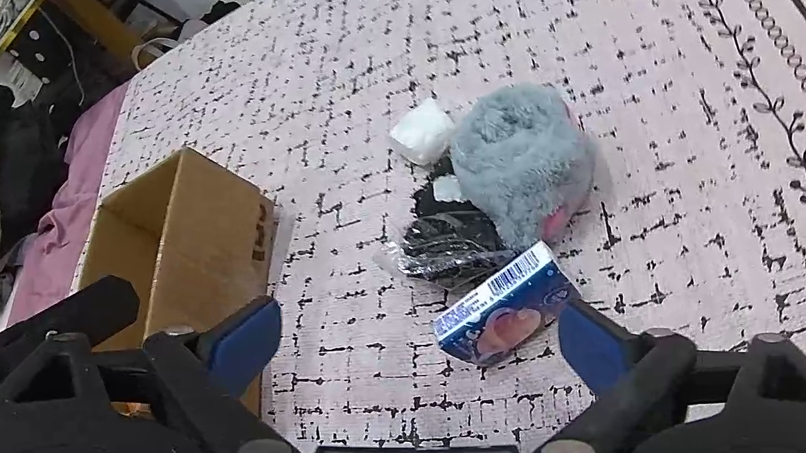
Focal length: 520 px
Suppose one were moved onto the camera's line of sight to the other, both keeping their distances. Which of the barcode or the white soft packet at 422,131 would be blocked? The white soft packet.
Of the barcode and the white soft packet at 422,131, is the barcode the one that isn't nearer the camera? No.
